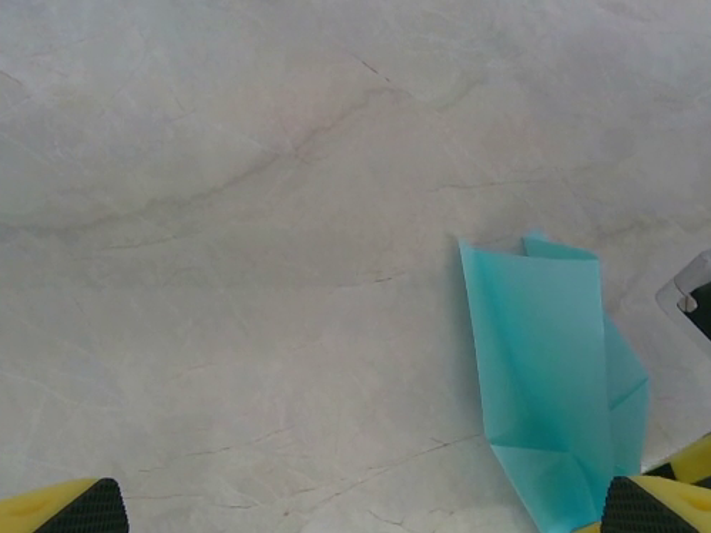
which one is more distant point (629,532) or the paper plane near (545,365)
paper plane near (545,365)

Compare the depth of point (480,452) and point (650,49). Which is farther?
point (650,49)

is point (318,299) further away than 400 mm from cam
No.

